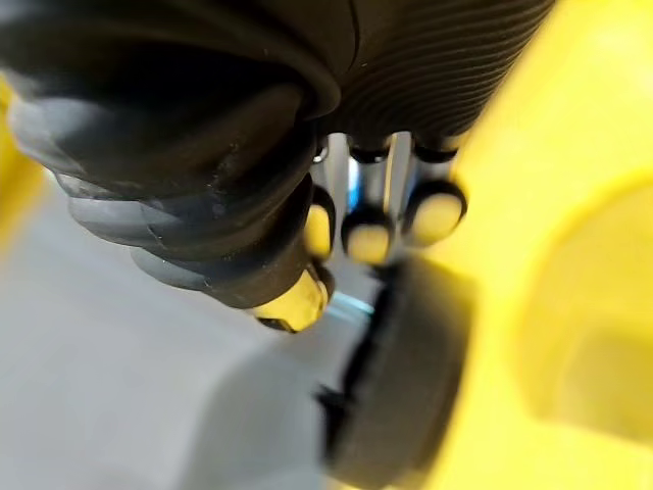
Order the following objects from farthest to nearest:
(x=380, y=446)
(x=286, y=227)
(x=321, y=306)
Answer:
(x=380, y=446)
(x=321, y=306)
(x=286, y=227)

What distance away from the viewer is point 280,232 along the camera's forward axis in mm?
72

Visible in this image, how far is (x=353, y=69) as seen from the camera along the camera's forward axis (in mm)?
61

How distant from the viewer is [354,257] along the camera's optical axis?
13.0 centimetres

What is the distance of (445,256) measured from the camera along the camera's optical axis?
0.868ft

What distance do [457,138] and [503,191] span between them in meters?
0.188

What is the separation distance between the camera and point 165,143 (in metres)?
0.045

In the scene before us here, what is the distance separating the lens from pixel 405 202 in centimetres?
11.9

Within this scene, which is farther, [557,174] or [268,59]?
[557,174]

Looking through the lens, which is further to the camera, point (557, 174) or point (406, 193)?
point (557, 174)

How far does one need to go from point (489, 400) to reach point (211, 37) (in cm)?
28.8

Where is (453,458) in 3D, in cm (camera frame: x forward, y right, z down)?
(24.3, 10.6, 15.7)

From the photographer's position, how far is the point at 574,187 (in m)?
0.235

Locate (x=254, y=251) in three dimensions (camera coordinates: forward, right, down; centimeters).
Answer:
(6.9, -1.4, -0.2)

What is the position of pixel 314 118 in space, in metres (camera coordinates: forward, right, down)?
(0.070, -0.001, -0.032)

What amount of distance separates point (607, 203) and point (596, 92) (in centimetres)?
8.2

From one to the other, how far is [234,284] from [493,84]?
8.1 cm

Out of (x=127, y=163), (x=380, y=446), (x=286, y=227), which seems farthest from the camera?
(x=380, y=446)

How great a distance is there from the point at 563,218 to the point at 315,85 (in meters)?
0.264

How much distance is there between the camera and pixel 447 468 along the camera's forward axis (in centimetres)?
24.1

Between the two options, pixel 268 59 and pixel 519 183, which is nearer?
pixel 268 59

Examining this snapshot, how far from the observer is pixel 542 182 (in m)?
0.242

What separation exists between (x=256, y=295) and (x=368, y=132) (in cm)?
5.5
